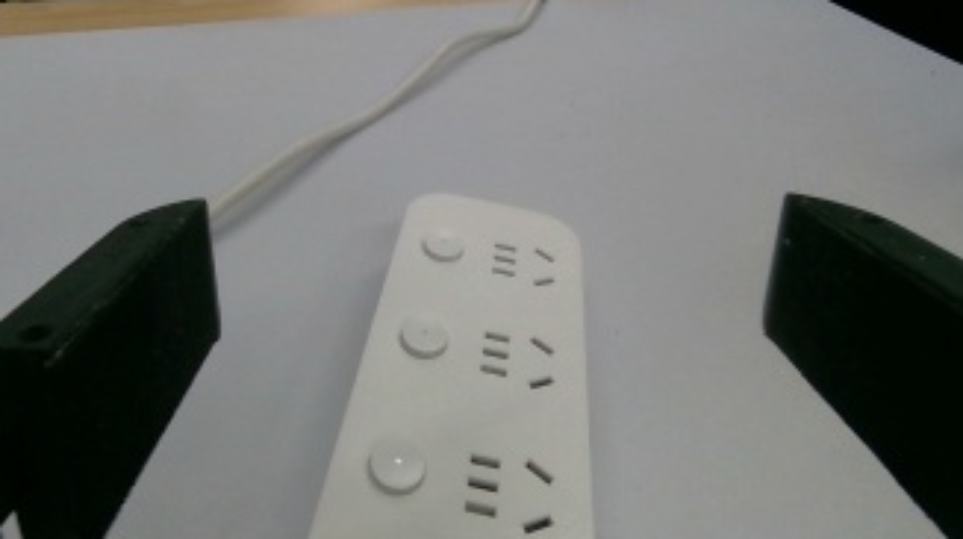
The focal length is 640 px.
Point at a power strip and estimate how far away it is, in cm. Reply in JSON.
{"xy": [460, 449], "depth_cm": 16.7}
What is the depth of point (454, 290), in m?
0.212
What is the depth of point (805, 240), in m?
0.089
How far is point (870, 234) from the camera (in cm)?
8.2
